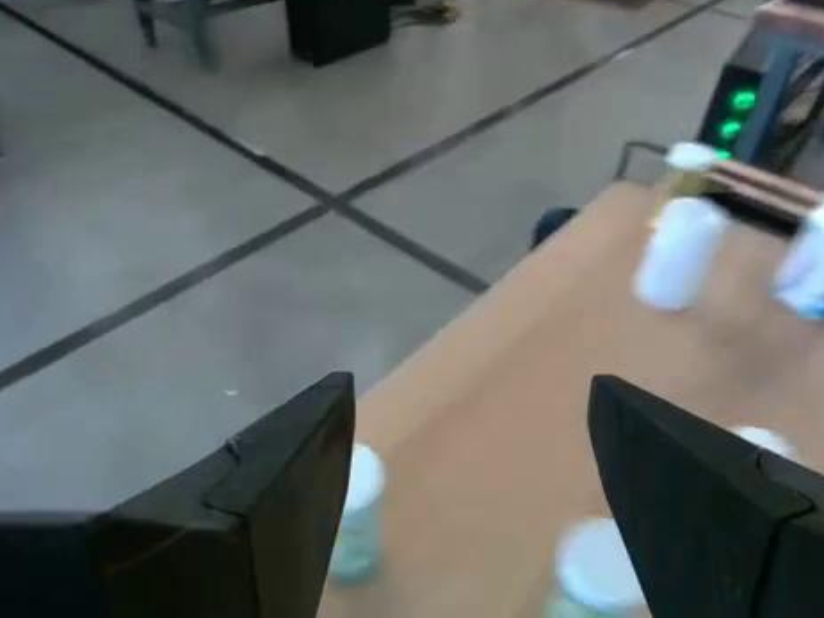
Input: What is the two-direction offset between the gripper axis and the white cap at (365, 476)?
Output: left 32 millimeters, down 63 millimeters
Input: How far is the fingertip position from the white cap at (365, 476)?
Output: about 94 millimeters
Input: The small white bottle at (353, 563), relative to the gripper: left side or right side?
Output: left
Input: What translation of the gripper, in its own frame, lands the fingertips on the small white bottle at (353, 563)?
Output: left 39 millimeters, down 110 millimeters, forward 73 millimeters
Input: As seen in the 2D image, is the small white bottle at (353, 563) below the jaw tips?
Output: yes
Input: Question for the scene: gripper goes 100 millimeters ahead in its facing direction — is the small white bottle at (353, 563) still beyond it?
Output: no
